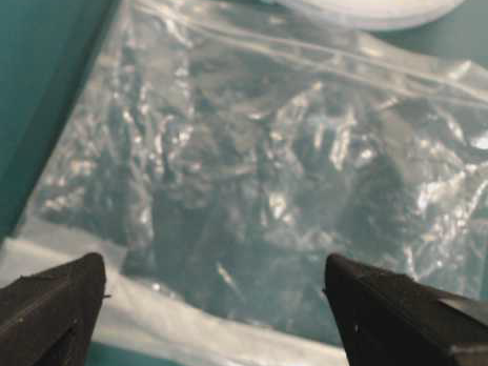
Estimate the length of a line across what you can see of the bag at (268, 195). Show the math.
True size ≈ 23.9 cm
Opposite edges: (65, 128), (482, 267)
Size in the image = √((482 - 65)² + (267 - 128)²) = 440 px
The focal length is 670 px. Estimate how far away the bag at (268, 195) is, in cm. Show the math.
Depth = focal length × true size / size in the image = 670 × 23.9 / 440 = 36.4 cm
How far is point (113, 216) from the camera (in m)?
0.348
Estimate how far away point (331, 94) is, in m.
0.393
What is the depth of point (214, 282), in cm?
34.2
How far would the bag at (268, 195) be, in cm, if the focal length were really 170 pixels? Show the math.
Depth = focal length × true size / size in the image = 170 × 23.9 / 440 = 9.2 cm
